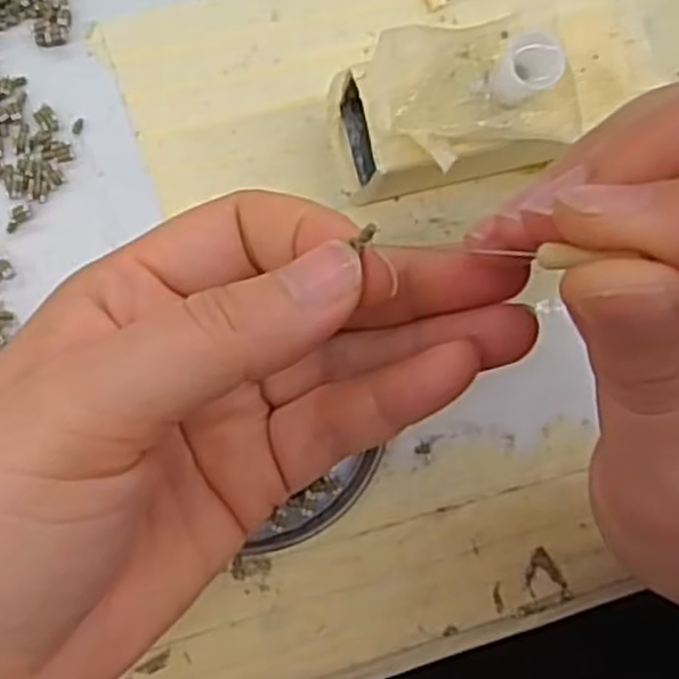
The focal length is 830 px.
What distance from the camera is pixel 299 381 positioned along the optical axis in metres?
0.188

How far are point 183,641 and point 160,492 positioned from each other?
68 millimetres

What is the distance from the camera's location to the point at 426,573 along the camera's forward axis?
238mm

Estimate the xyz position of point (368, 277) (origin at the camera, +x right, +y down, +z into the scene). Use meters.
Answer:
(0.005, -0.011, 0.155)

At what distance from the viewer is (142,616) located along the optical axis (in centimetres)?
17.1

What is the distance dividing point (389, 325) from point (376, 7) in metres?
0.119

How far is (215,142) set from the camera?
0.239m

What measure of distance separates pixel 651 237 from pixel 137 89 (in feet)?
0.538

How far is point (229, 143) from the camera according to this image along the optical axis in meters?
0.239

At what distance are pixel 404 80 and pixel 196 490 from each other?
0.371 ft

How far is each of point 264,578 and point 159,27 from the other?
0.528 feet

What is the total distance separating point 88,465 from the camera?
135 millimetres

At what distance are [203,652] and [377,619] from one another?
0.049 metres

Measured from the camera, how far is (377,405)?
6.80 inches

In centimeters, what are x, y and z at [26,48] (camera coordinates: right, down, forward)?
(-9.1, -8.4, 23.0)

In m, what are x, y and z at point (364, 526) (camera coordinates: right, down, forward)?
(0.006, 0.053, 0.236)

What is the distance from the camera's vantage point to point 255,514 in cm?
18.6

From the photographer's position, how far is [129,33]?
23.7cm
